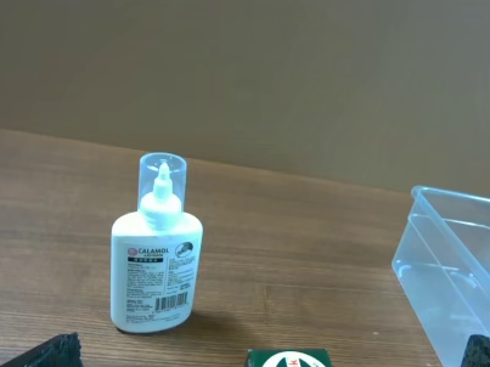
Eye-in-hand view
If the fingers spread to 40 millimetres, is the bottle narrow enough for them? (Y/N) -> N
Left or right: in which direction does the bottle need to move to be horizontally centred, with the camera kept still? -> right
